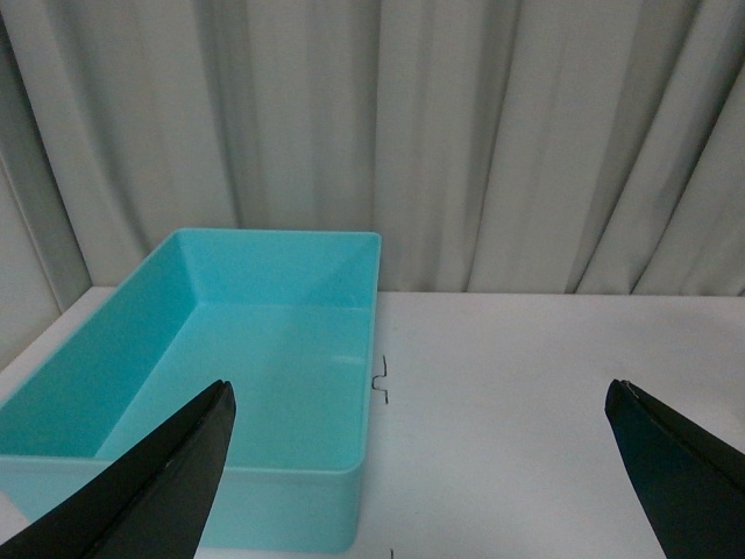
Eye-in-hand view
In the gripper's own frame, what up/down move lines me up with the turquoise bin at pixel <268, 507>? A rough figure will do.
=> 19 cm down
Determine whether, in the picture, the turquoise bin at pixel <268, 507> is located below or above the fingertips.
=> Below
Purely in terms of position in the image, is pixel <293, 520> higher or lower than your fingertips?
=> Lower
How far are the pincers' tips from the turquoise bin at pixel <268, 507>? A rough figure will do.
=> Around 23 cm
